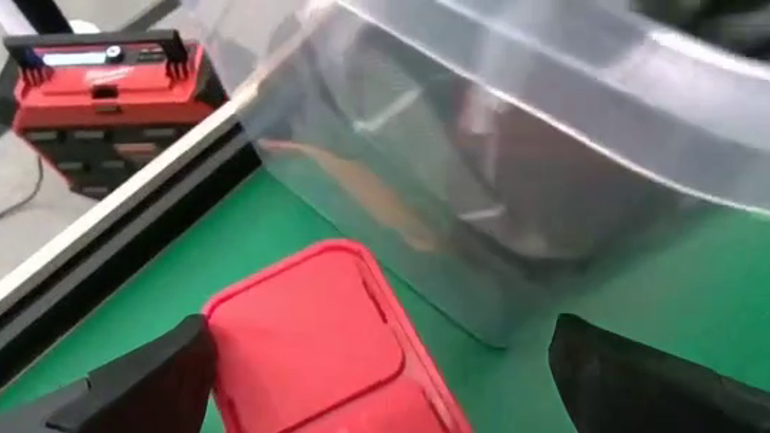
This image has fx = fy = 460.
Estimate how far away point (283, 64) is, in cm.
13.8
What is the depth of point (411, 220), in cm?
15.0
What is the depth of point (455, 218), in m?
0.130
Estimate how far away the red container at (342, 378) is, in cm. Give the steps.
True size ≈ 5.0 cm
Opposite edges: (225, 425), (432, 362)
Apparent size = √((432 − 225)² + (425 − 362)²) = 216 px
Distance = focal length × true size / apparent size = 460 × 5.0 / 216 = 10.6 cm
